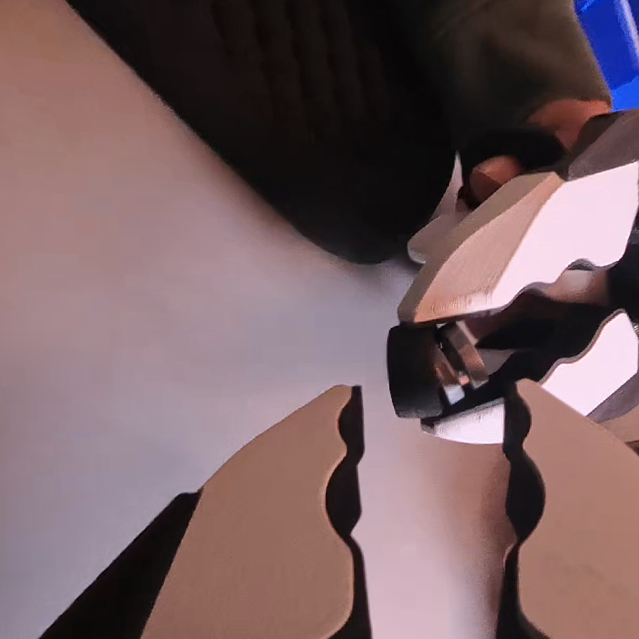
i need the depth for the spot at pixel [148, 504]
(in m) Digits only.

0.178

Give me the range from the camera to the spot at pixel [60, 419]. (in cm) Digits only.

17.6

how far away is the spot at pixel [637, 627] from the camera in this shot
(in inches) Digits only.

2.3

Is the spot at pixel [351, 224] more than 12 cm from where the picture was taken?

Yes.

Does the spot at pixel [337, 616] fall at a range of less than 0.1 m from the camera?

Yes.

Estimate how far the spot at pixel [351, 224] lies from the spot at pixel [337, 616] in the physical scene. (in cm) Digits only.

18.9

